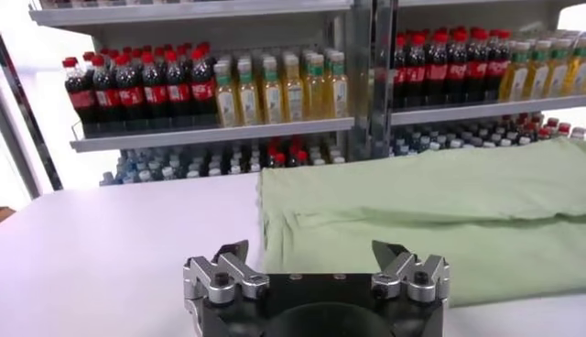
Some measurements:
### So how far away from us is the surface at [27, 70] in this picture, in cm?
Approx. 141.5 cm.

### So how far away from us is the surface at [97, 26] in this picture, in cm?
Approx. 107.6 cm.

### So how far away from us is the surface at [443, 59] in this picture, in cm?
Approx. 97.1 cm.

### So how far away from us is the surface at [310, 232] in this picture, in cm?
Approx. 32.7 cm.

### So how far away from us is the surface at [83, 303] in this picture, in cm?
Approx. 25.3 cm.

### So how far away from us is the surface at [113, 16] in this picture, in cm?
Approx. 82.9 cm.

